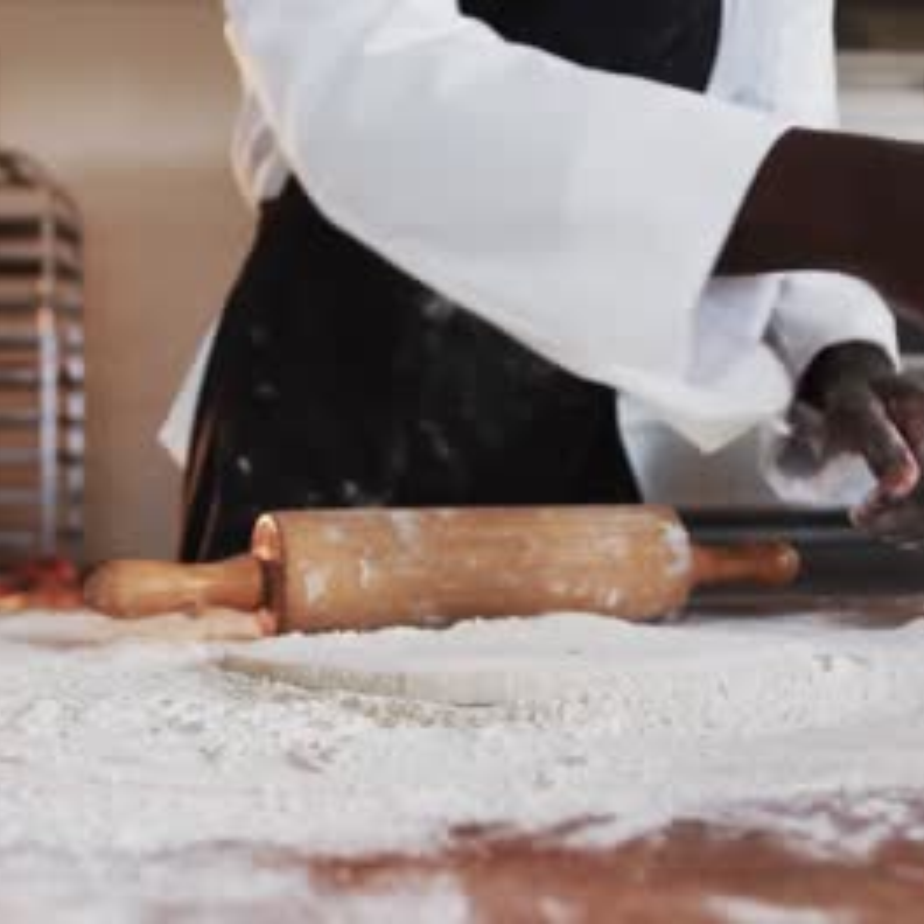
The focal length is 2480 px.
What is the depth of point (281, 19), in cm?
132.0
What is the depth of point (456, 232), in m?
1.283
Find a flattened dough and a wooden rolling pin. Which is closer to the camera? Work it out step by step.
Flattened dough: pixel (554, 666), depth ~ 114.4 cm
Wooden rolling pin: pixel (442, 572), depth ~ 142.5 cm
Comparison: 114.4 < 142.5
Answer: flattened dough
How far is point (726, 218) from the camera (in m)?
1.209
